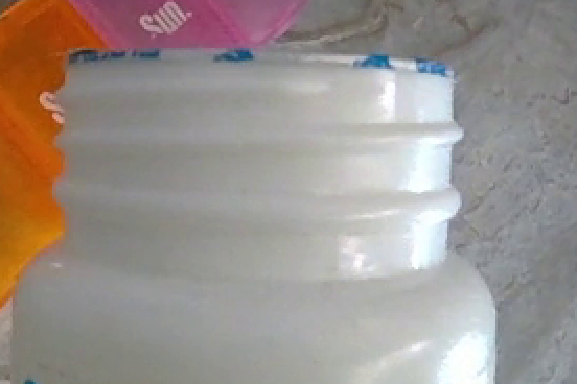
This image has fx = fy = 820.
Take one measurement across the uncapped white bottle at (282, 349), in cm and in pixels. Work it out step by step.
True size ≈ 4.2 cm
Edges: (13, 349), (494, 349)
Size in pixels = 494 - 13 = 481 px
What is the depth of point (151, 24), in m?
0.173
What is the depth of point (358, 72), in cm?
6.6
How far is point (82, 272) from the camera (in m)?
0.068
